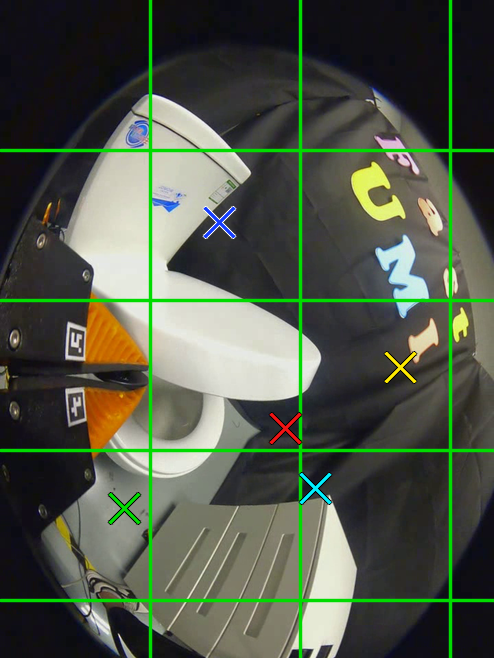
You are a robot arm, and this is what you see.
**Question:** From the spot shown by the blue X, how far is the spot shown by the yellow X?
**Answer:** 134.0 centimeters

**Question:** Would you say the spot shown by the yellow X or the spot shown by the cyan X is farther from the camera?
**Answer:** the spot shown by the yellow X

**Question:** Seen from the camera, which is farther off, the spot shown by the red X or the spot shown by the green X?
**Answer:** the spot shown by the red X

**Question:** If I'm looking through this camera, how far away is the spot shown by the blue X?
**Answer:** 107.2 centimeters

